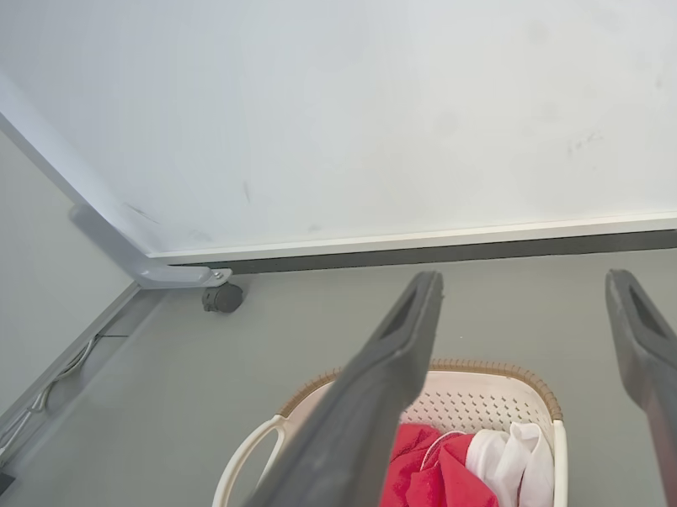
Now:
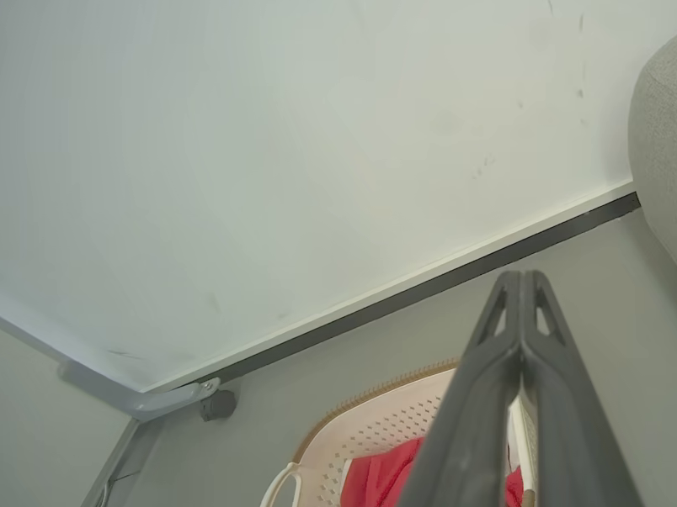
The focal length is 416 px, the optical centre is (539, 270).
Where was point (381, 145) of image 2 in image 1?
[482, 78]
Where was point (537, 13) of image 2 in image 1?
out of view
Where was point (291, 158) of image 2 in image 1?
[375, 61]
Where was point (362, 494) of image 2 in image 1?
hidden
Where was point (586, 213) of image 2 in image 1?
out of view
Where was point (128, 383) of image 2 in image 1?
[138, 243]
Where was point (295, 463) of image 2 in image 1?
[282, 417]
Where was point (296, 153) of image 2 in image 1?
[383, 57]
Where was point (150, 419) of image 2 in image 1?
[152, 288]
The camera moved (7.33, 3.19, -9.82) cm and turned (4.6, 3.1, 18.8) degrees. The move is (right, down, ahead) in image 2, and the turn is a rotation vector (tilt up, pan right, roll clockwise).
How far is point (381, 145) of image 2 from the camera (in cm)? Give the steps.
Match in image 1: (482, 78)
Lens distortion: small
Without the rotation = (482, 78) rotated by (-4.6, -3.1, -18.8) degrees = (409, 146)
Parallax in x = 409 − 381 = 28 px
Pixels from centre = 409 − 539 = -130 px
Depth = (focal length × move right − pixels from centre × move ahead) ÷ parallax = (416 × 7.33 − (-130) × (-9.82)) ÷ 28 = (3049.28 − 1276.6) ÷ 28 = 1772.68 ÷ 28 = 63.3 cm
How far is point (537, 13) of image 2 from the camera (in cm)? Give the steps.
Match in image 1: out of view, so can't triangulate
Estimated depth ≈ 55.6 cm
